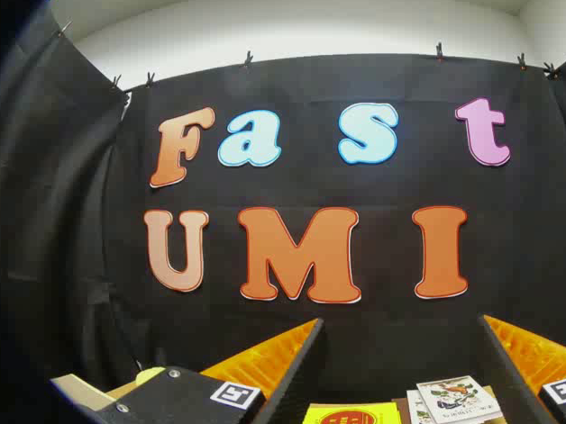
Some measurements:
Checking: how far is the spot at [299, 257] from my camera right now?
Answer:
The spot at [299, 257] is at a depth of 82.9 cm.
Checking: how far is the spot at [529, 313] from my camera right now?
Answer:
The spot at [529, 313] is at a depth of 60.6 cm.
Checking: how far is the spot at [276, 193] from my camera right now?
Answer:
The spot at [276, 193] is at a depth of 90.1 cm.
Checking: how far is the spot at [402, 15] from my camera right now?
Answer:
The spot at [402, 15] is at a depth of 131.0 cm.
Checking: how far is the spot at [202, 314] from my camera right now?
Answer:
The spot at [202, 314] is at a depth of 88.6 cm.
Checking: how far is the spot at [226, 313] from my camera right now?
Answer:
The spot at [226, 313] is at a depth of 86.2 cm.
